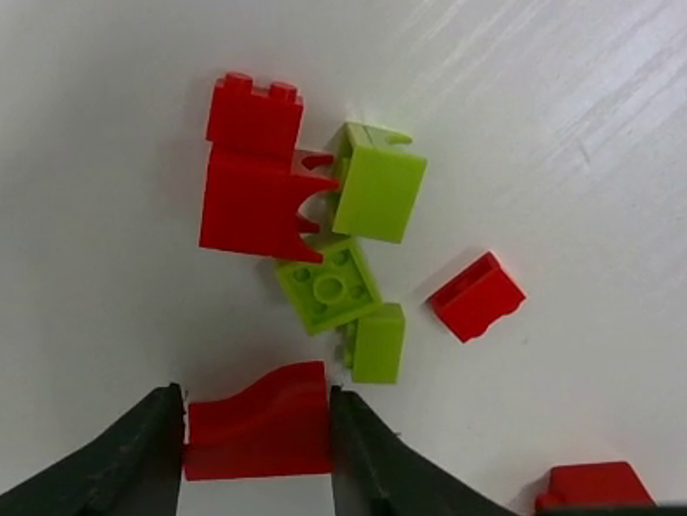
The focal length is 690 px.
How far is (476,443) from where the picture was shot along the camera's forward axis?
0.16 meters

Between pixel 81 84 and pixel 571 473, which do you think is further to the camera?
pixel 571 473

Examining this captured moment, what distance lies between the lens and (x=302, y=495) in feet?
0.55

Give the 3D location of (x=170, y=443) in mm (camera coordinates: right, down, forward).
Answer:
(-33, 35, 124)

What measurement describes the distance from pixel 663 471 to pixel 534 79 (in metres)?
0.11

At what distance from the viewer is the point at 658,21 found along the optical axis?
12.6cm

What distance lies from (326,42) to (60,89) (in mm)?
48

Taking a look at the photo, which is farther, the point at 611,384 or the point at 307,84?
the point at 611,384

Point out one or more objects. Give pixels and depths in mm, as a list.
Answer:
- red curved lego (260, 424): 141 mm

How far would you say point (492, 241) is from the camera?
141 mm

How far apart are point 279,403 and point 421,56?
2.89 inches

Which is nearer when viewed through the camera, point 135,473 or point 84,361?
point 135,473

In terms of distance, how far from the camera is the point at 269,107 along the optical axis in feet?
0.39

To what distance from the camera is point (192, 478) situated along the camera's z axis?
140 millimetres

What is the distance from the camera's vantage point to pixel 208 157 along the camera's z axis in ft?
0.42

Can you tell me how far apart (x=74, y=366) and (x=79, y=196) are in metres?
0.04

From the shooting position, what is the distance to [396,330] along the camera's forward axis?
141 millimetres

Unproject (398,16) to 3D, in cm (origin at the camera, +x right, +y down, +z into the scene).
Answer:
(0.9, -4.1, 12.2)
